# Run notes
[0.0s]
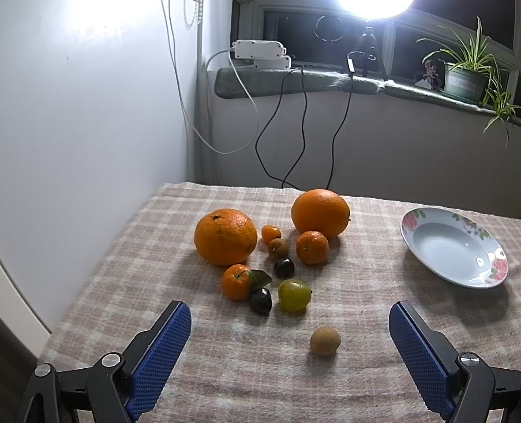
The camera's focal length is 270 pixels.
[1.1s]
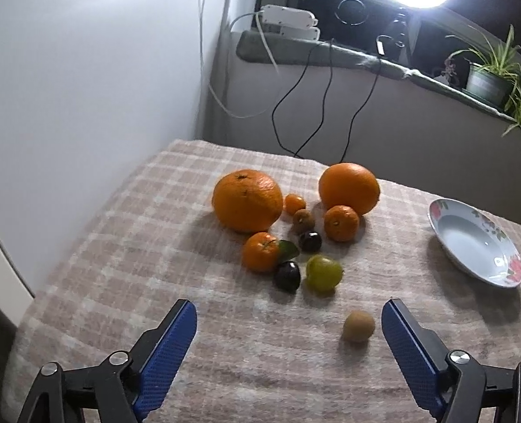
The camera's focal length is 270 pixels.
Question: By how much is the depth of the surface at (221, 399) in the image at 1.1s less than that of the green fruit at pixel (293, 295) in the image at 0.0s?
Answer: 105 millimetres.

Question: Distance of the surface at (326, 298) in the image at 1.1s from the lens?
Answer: 230 millimetres.

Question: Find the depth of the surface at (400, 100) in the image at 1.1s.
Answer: 586 millimetres.

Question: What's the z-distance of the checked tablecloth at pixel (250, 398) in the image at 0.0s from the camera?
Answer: 182 millimetres.

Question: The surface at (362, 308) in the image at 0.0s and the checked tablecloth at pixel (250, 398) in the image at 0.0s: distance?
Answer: 151 millimetres.

